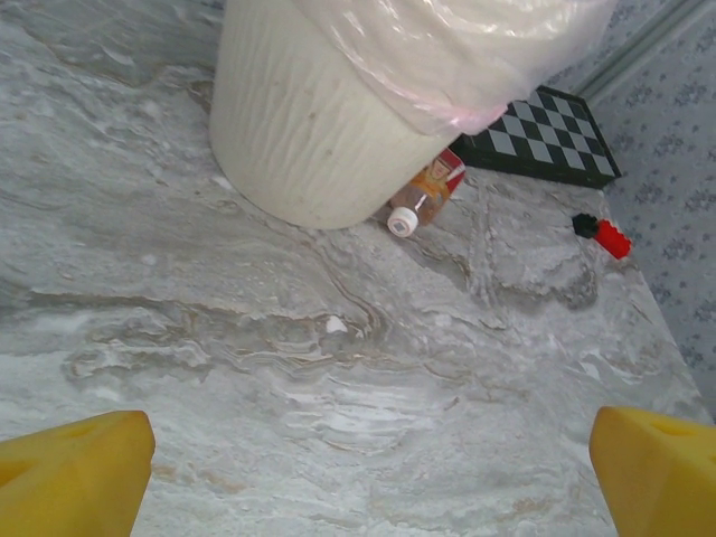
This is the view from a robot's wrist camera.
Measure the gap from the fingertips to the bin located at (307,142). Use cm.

29.4

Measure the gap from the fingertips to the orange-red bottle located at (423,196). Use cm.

42.0

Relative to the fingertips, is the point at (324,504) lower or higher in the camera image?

lower

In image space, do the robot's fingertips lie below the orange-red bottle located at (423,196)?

yes

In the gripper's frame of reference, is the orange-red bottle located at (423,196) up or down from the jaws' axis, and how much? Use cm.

down: 6.7

